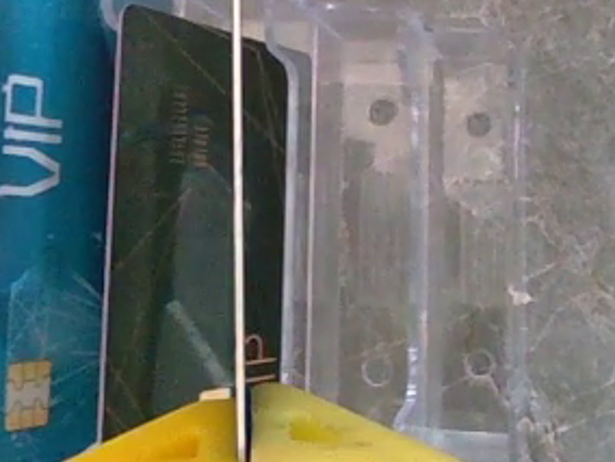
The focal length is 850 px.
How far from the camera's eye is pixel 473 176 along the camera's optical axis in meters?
0.23

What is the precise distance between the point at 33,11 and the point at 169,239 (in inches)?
1.82

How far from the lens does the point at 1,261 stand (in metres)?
0.14

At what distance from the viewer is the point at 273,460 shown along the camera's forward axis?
0.08 metres

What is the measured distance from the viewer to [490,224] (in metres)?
0.23

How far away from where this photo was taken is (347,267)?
0.23 meters

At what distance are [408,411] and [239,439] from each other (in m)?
0.15

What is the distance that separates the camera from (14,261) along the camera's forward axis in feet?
0.46

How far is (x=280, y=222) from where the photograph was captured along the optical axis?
0.569 feet

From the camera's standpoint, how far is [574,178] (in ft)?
0.74

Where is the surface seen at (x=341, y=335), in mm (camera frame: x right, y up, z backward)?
(9, -27, -230)

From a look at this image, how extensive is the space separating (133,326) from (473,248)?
0.11 m

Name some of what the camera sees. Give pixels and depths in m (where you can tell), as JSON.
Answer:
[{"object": "clear acrylic stand", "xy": [436, 226]}, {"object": "credit card", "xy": [237, 142]}, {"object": "dark card", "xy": [176, 226], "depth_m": 0.153}]

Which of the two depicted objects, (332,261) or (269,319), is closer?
(269,319)

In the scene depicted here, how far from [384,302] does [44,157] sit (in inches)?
4.39

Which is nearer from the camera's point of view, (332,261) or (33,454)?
(33,454)

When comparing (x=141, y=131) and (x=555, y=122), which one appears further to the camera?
(x=555, y=122)

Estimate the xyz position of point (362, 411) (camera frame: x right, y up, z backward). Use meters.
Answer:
(0.014, -0.046, -0.229)
